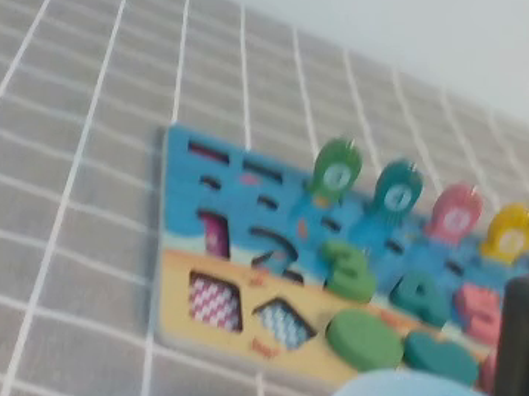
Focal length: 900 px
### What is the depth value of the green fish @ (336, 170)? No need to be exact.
Roughly 50 centimeters.

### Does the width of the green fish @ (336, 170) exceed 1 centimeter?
Yes

